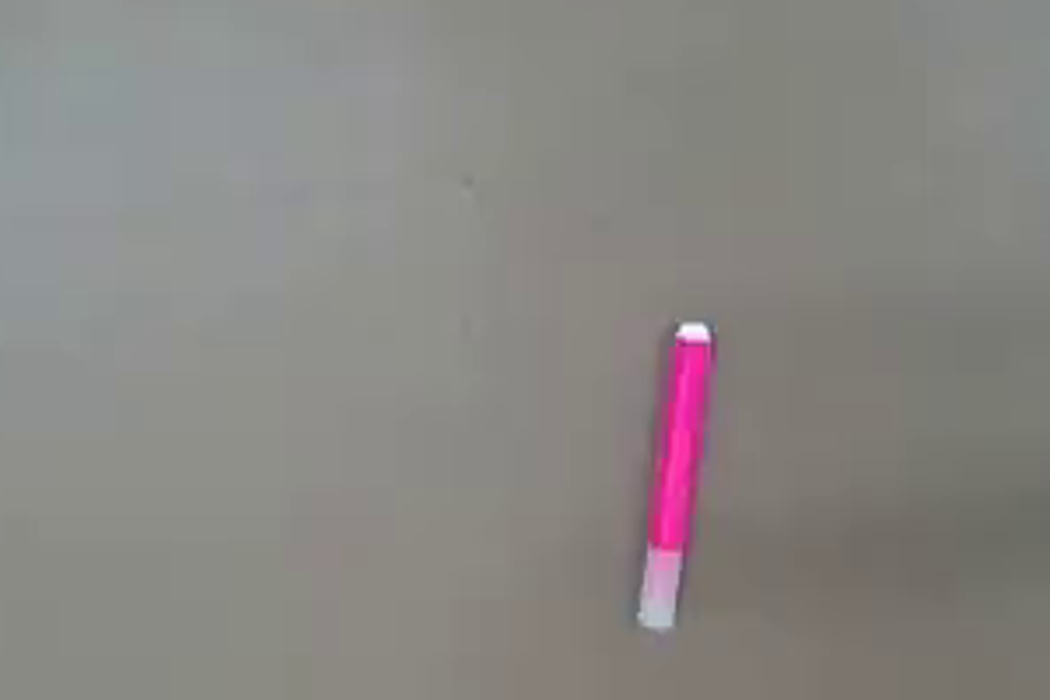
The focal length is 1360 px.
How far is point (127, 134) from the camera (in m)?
0.557
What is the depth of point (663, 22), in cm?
55.1
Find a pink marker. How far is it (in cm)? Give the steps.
Location: (691, 344)
Opposite edges: (656, 632), (696, 323)
Size in pixels = √((696 − 656)² + (632 − 323)²) = 312 px
True size ≈ 13.3 cm
Depth = focal length × true size / size in pixels = 1360 × 13.3 / 312 = 58.0 cm
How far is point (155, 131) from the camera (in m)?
0.557
